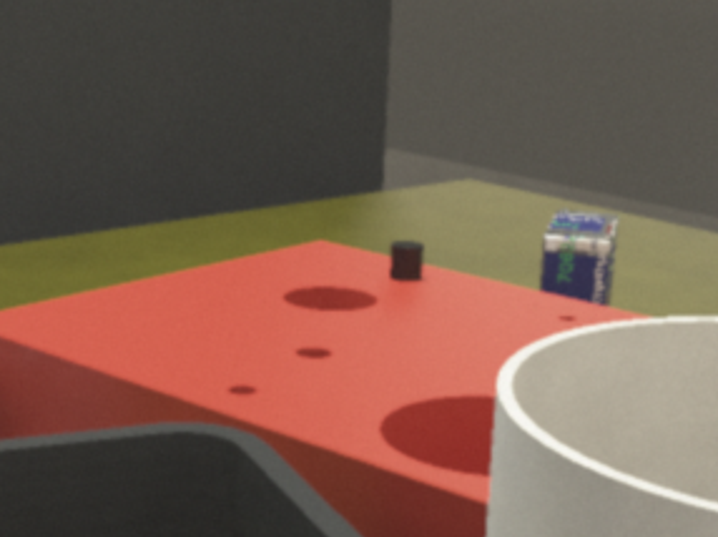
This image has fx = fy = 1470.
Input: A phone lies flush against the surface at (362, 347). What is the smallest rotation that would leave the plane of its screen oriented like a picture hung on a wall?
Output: 90°.
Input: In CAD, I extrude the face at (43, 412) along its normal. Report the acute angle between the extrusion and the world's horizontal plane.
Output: 0°.
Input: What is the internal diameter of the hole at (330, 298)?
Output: 2.8 cm.
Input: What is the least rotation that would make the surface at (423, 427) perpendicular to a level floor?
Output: 0°.
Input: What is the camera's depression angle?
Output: 14°.
